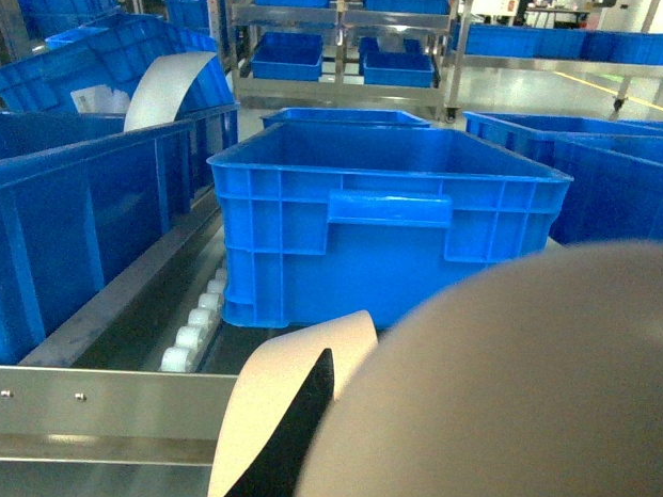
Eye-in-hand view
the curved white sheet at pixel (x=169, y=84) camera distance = 67.8 cm.
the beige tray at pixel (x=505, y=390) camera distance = 5.2 cm.
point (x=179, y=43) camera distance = 81.7 cm.
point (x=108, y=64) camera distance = 73.1 cm.
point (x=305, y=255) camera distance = 38.9 cm.
